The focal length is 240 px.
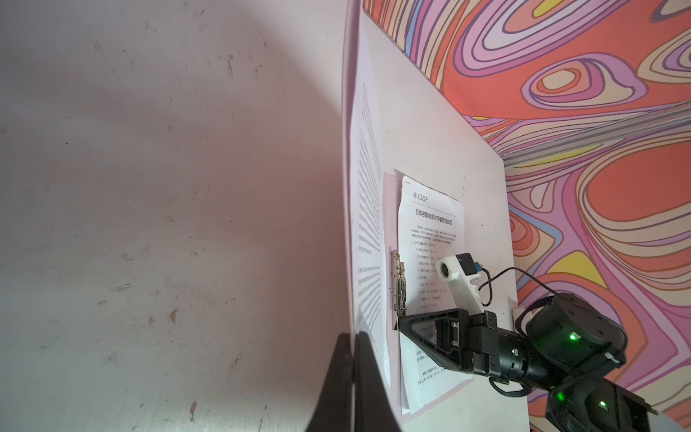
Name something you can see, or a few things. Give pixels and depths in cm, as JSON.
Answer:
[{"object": "heading", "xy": [433, 217], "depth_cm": 43.2}]

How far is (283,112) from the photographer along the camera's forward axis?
0.254 meters

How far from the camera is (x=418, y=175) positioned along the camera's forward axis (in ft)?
1.366

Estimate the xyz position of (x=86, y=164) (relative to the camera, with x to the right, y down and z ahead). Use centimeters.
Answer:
(-16.5, -2.8, 15.2)

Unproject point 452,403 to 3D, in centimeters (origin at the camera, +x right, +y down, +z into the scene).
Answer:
(16.8, 28.7, 38.7)

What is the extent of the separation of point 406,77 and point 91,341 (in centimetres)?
49.3

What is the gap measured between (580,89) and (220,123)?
754 mm

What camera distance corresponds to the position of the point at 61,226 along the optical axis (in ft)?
0.464

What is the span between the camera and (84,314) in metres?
0.143

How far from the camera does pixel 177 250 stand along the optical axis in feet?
0.580

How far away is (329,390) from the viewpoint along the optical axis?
0.067 m

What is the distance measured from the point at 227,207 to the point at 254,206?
2.3cm

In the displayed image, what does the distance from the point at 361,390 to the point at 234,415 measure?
7.11 inches

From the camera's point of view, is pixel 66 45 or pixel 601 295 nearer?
pixel 66 45

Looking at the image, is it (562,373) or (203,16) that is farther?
(562,373)

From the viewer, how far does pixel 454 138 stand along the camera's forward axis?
540 mm

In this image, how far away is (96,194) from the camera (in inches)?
6.01

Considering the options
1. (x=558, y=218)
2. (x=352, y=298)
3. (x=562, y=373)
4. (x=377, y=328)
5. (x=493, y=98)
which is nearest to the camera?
(x=352, y=298)
